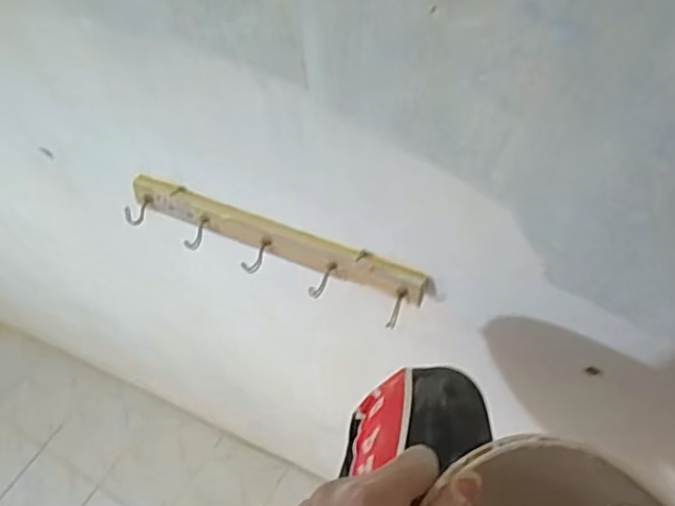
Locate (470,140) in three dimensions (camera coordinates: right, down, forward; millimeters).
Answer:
(104, -87, 454)

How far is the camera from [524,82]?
1.259ft

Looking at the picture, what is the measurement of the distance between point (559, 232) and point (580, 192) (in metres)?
0.057

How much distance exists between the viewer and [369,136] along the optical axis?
0.514 m

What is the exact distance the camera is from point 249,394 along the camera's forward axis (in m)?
2.589

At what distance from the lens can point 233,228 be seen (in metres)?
0.756

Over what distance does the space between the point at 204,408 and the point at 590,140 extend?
96.64 inches

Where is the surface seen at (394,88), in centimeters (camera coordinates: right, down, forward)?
(4.4, -12.6, 45.0)

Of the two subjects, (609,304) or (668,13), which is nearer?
(668,13)

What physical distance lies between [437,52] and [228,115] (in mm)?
264

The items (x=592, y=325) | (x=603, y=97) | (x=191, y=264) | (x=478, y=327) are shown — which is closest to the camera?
(x=603, y=97)

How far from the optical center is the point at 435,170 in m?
0.507

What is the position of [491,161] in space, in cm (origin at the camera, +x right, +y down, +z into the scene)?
(12.2, -7.2, 46.1)

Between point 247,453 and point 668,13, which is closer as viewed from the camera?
point 668,13

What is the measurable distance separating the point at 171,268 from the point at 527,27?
233.4cm

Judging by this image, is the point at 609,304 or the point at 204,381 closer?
the point at 609,304

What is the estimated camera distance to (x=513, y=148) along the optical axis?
43.7 cm

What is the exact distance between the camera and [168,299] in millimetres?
2570

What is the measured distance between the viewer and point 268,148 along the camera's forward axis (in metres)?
0.611

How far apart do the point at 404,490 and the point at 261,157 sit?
419 mm

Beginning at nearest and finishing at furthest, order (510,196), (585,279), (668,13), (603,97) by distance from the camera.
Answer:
(668,13) → (603,97) → (510,196) → (585,279)

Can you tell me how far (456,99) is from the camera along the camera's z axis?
0.427 m

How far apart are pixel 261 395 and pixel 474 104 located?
2.320 m
